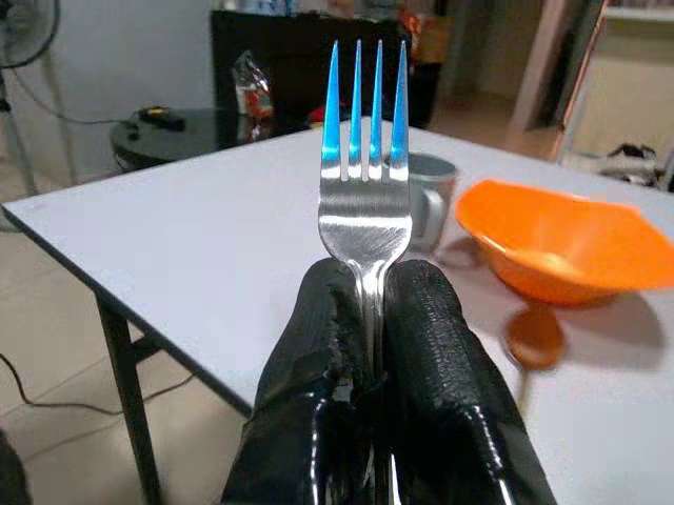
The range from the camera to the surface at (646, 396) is 28.6cm.
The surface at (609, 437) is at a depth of 25.5cm.
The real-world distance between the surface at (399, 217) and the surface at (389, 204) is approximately 0.5cm.
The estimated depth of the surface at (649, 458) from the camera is 24.6cm.
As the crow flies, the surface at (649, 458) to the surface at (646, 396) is 5.3cm.
